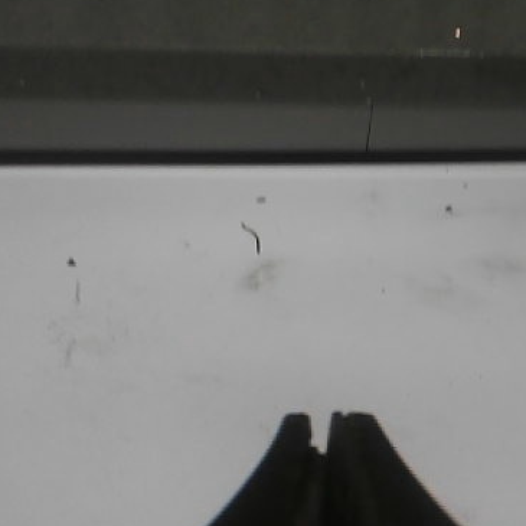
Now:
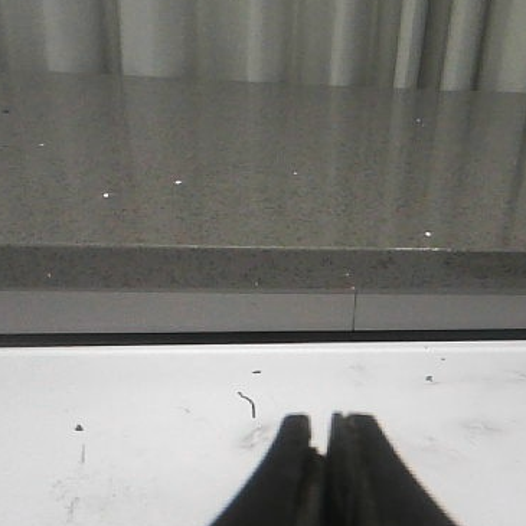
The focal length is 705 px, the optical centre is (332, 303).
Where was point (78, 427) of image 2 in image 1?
[70, 261]
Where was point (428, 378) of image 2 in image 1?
[448, 208]
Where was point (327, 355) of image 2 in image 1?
[338, 178]
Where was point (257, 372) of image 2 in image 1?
[261, 199]
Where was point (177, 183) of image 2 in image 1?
out of view
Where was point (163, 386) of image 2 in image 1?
[159, 214]
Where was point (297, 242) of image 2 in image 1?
[305, 46]
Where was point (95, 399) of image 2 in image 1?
[86, 228]
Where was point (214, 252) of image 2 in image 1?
[208, 58]
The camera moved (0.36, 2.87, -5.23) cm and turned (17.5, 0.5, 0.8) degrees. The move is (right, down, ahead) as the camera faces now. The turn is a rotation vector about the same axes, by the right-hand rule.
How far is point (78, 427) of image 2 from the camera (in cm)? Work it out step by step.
Same point in image 1: (70, 261)
Lens distortion: small
Corrected for the turn = (70, 261) rotated by (-17.5, -0.5, -0.8) degrees = (56, 484)
Shift in y = 484 − 427 = 57 px
Pixels from centre = 484 − 303 = 181 px
Depth = (focal length × move down − pixels from centre × move ahead) ÷ shift = (705 × 2.87 − 181 × (-5.23)) ÷ 57 = (2023.35 − (-946.63)) ÷ 57 = 2969.98 ÷ 57 = 52.1 cm
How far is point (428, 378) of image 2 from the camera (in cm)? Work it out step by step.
Same point in image 1: (448, 208)
Lens distortion: small
Corrected for the turn = (448, 208) rotated by (-17.5, -0.5, -0.8) degrees = (442, 423)
Shift in y = 423 − 378 = 45 px
Pixels from centre = 423 − 303 = 120 px
Depth = (focal length × move down − pixels from centre × move ahead) ÷ shift = (705 × 2.87 − 120 × (-5.23)) ÷ 45 = (2023.35 − (-627.6)) ÷ 45 = 2650.95 ÷ 45 = 58.9 cm
